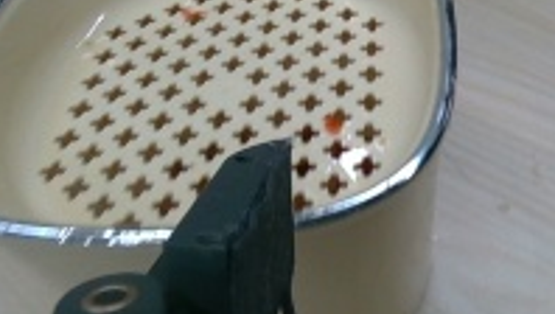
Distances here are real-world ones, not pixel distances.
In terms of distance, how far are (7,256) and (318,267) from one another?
198 millimetres

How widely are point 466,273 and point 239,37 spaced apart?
138 mm

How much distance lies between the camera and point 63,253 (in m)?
0.154

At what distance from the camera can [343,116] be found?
18.6 centimetres

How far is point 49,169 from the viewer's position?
0.195 meters

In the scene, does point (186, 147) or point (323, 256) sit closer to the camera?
point (323, 256)

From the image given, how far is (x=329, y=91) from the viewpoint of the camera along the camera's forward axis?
0.193 meters

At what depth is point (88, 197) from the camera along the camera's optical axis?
0.183 m

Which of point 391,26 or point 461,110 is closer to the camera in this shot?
point 391,26

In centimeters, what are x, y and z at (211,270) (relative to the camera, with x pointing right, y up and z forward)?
(-0.7, -1.3, 7.3)

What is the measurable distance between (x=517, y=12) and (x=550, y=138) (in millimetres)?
103

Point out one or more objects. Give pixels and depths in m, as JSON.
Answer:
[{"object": "insert", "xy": [217, 71], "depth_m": 0.208}]

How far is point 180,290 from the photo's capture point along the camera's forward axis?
2.95 inches

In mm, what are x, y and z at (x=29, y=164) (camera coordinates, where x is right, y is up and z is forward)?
(-71, -2, 196)

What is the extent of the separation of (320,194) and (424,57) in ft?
0.180

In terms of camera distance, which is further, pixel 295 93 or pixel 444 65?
pixel 295 93

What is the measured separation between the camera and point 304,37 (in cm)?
21.1

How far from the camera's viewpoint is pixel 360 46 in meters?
0.204
